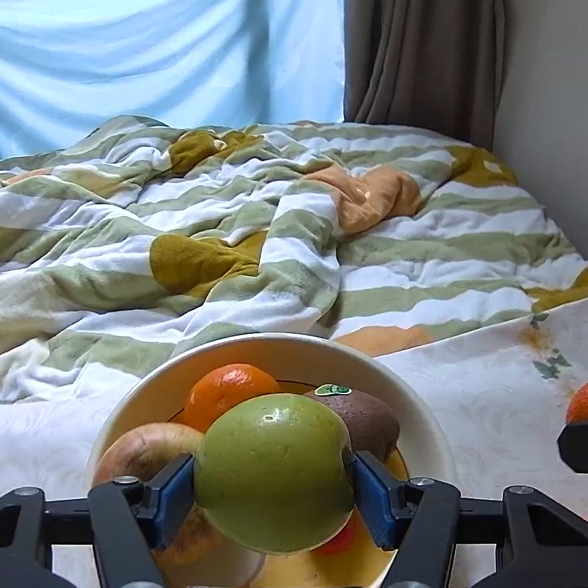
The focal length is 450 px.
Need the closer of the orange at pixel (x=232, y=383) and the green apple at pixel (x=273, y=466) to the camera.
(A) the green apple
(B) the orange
A
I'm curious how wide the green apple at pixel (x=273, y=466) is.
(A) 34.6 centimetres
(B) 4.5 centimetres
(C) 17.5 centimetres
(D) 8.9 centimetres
B
